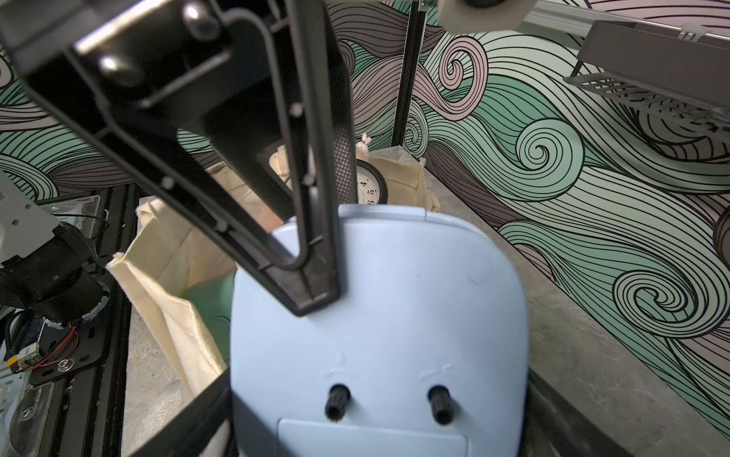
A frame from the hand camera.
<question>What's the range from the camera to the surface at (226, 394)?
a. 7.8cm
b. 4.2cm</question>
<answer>a</answer>
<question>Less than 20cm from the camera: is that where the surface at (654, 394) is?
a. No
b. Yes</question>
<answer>a</answer>
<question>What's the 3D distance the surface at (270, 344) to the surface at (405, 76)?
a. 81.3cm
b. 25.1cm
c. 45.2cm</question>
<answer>a</answer>
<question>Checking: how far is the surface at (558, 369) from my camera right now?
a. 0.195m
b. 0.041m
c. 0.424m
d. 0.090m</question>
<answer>c</answer>
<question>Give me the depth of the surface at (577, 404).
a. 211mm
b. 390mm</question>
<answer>b</answer>
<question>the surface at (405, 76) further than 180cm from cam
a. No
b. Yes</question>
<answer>a</answer>
